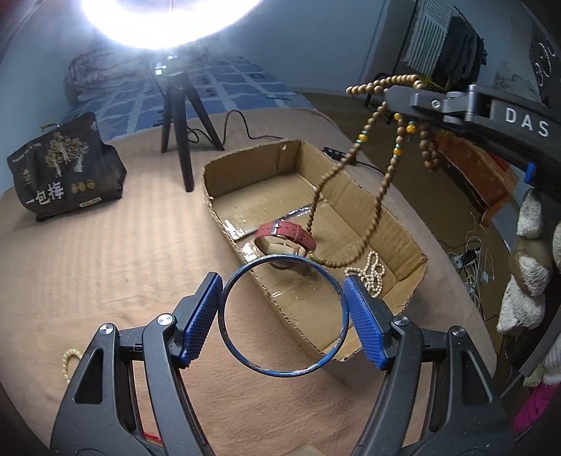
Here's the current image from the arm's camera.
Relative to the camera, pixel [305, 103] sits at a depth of 60.5 centimetres.
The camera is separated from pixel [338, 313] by 21.8 centimetres.
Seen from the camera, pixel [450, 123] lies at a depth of 8.3 centimetres.
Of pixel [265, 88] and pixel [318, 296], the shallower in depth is pixel [318, 296].
